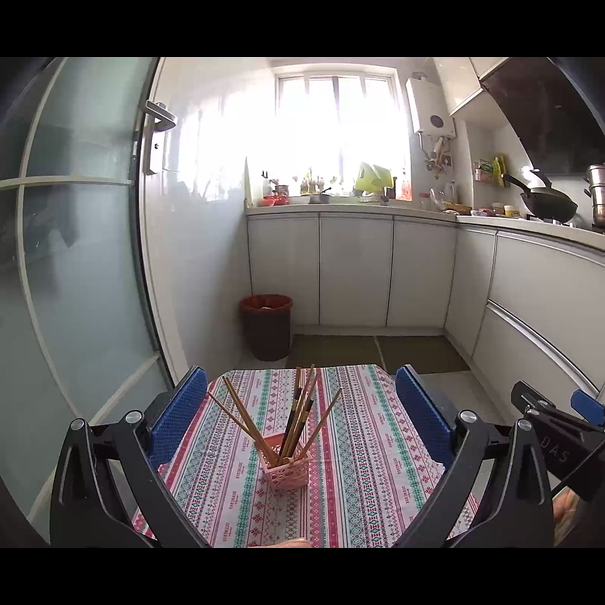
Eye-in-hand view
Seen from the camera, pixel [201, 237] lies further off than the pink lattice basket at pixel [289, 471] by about 47.8 cm.
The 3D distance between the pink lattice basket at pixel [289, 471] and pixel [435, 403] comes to 31.4 cm.
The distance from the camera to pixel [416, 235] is 110.8 cm.
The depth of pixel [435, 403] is 7.4 cm.
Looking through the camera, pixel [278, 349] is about 117.9 cm away.
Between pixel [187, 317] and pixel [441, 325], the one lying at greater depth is pixel [441, 325].
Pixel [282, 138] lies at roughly 154.3 cm from the camera.
